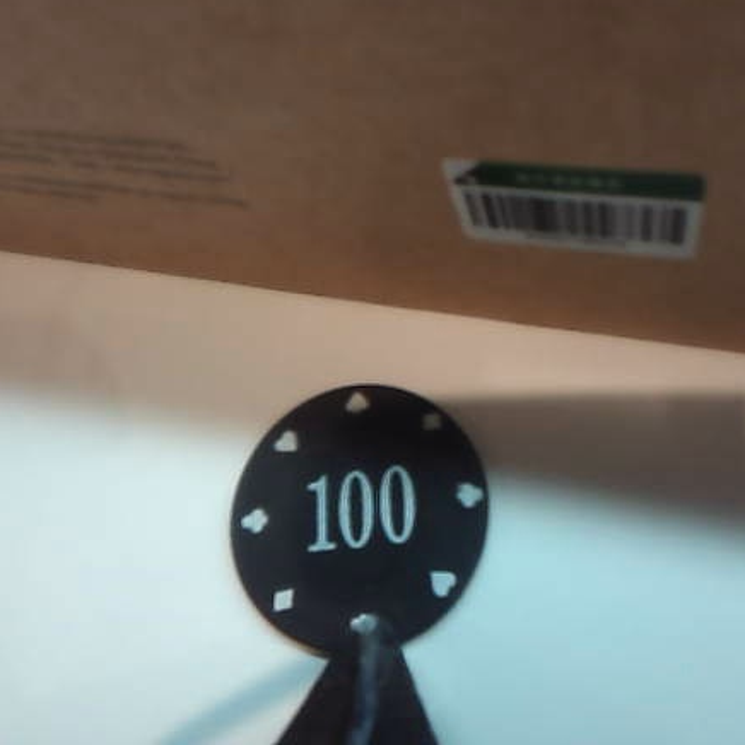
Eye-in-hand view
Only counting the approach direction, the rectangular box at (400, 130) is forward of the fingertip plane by 2.2 centimeters.
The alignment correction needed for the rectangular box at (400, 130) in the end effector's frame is 0.4 centimeters right and 5.6 centimeters up.
